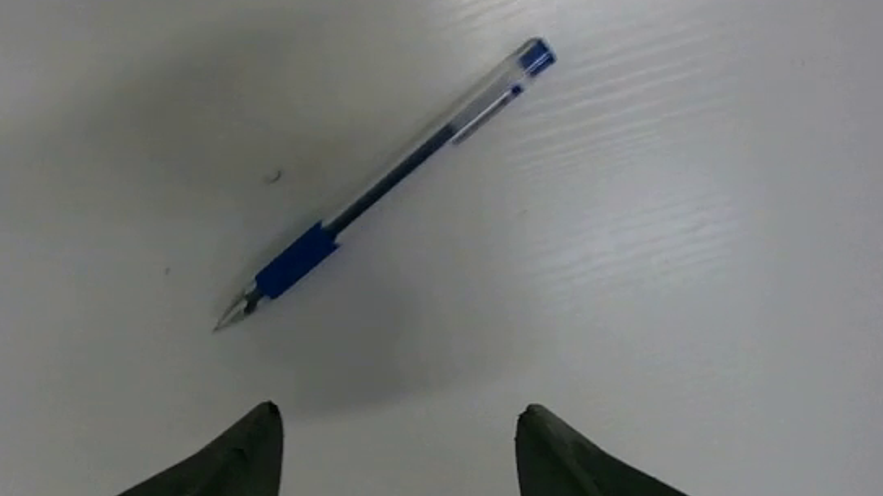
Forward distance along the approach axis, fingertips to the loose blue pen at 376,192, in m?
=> Roughly 0.081 m ahead of the tips.
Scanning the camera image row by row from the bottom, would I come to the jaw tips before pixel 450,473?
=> No.
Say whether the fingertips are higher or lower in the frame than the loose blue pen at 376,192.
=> In the frame, the fingertips appear lower than the loose blue pen at 376,192.
